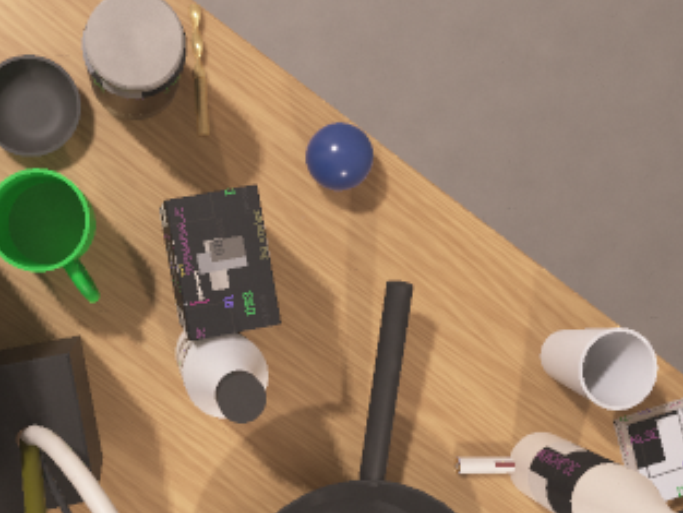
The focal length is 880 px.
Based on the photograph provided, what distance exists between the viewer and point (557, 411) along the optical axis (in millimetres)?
829

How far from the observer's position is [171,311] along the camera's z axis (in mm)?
747

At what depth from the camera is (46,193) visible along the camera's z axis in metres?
0.718

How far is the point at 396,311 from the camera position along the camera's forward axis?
71.9 cm

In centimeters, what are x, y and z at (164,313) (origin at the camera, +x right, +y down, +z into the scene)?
(-15.2, 4.9, 74.6)

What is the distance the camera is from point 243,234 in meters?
0.609

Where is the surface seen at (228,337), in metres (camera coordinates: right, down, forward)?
(-0.080, 0.057, 0.616)

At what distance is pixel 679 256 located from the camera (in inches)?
66.77

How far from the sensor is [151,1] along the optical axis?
607 mm

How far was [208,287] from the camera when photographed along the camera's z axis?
60.4 cm

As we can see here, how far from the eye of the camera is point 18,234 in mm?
713

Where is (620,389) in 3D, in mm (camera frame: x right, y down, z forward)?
(230, 112, 773)
